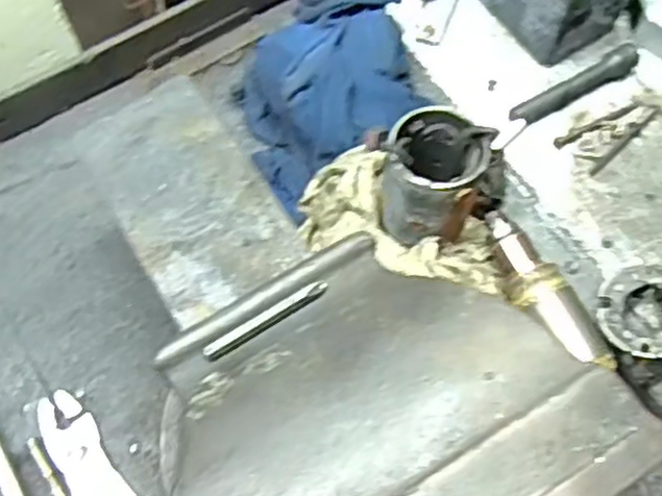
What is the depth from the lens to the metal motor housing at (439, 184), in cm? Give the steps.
Edges: (437, 106), (437, 239)
Physical size across the line of sight ≈ 10.6 cm
Apparent size = 239 - 106 = 133 px
Focal length ≈ 690 px
Distance from the camera = focal length × physical size / apparent size = 690 × 10.6 / 133 = 55.0 cm
